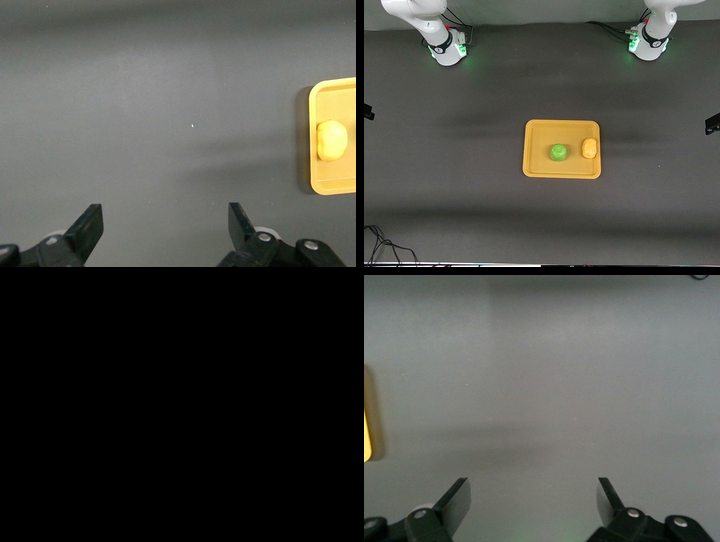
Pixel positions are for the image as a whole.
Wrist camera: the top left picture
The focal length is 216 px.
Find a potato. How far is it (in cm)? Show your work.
Location: (332, 141)
Endpoints: (332, 120), (332, 161)
Span in the image = 161 - 120 = 41 px
Physical span ≈ 9.1 cm
Depth = focal length × physical span / span in the image = 216 × 9.1 / 41 = 47.9 cm
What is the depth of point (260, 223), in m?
0.55
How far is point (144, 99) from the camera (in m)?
0.50
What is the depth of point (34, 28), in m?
0.48
